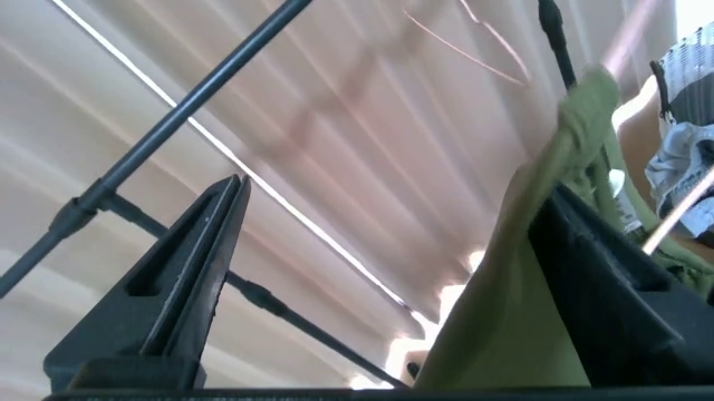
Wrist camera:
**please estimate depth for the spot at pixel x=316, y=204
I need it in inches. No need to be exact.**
35 inches or so.

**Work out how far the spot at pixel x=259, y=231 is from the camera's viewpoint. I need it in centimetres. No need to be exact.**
Its depth is about 85 centimetres.

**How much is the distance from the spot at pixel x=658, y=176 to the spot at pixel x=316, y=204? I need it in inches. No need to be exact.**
Estimated: 29 inches.

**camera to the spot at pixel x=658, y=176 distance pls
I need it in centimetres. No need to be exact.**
It's 72 centimetres away.

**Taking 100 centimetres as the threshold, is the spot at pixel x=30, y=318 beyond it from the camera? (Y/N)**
N

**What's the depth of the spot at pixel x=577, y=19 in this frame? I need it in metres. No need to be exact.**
Estimated at 1.00 metres.

